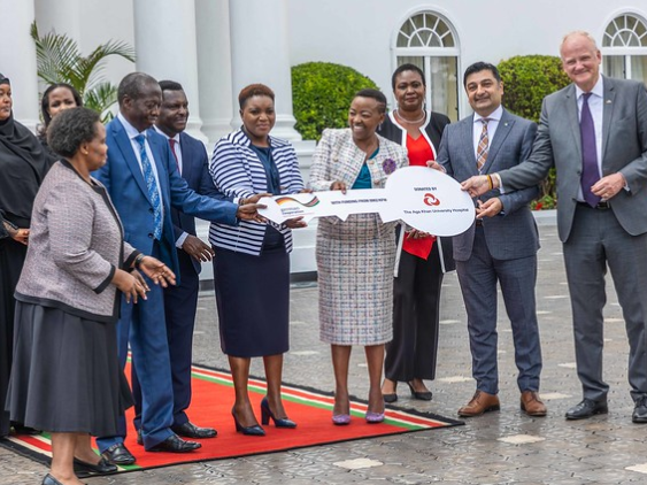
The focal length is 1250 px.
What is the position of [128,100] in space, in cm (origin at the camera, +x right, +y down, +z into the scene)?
(-96, -70, 613)

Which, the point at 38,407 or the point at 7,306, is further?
the point at 7,306

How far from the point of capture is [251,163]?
6.65 metres

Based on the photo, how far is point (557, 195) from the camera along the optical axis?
6893mm

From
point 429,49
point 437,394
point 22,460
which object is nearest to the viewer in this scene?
point 22,460

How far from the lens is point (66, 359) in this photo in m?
5.20

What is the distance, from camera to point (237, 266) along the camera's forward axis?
6631 millimetres

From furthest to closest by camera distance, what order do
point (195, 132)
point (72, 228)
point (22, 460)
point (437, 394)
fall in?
point (195, 132) > point (437, 394) > point (22, 460) > point (72, 228)

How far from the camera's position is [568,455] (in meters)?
5.84

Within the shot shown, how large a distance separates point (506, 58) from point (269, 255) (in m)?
19.1

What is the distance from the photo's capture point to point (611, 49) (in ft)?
86.7

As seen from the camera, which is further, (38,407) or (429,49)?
(429,49)

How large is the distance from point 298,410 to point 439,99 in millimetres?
18238

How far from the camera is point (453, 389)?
7868mm

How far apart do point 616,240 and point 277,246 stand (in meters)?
1.81

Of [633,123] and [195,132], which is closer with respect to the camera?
[633,123]

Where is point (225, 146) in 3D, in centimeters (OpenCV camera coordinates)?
(-52, -51, 664)

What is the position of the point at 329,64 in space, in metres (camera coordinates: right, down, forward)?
(0.10, -3.12, 21.91)

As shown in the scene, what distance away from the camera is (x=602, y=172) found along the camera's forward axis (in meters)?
6.64

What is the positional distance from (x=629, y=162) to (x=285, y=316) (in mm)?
2026

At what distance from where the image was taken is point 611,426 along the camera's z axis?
6.48 meters

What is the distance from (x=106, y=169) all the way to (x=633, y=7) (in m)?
22.2

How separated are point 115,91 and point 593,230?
8.89 metres
